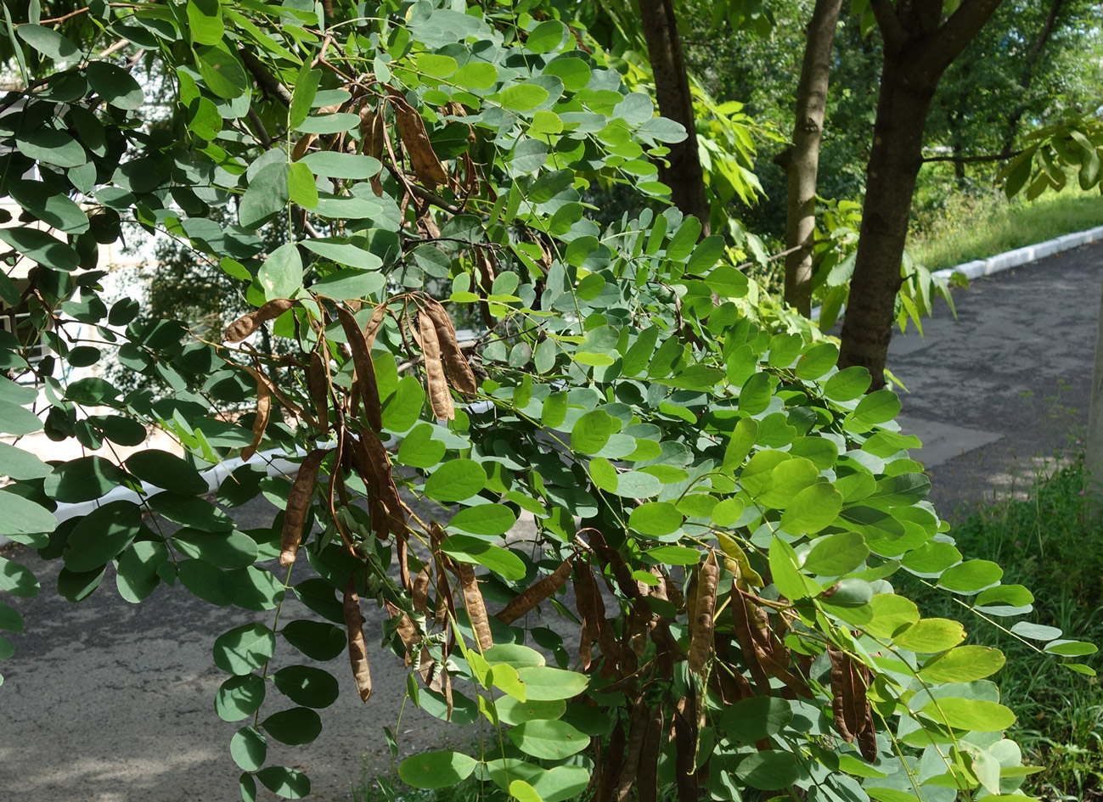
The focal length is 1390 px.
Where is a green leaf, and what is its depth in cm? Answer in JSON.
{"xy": [970, 714], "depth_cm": 77.1}
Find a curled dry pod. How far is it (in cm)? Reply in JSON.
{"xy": [704, 614], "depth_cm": 75.8}
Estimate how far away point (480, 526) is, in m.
0.78
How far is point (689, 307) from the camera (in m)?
1.05
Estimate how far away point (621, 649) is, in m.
0.84
